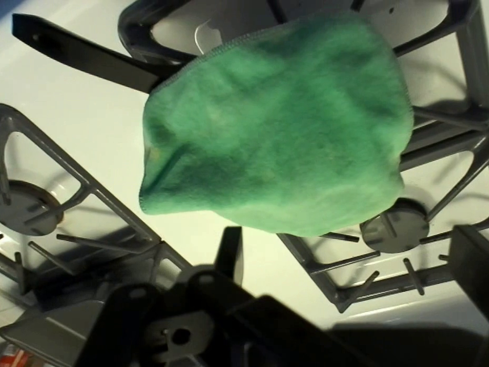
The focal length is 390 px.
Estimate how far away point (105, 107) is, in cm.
37.8
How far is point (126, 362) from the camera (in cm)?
8.3
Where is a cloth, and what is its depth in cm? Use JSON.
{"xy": [279, 132], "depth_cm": 23.7}
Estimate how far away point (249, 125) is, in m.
0.24
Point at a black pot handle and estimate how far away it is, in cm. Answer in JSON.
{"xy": [85, 57], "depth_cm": 25.4}
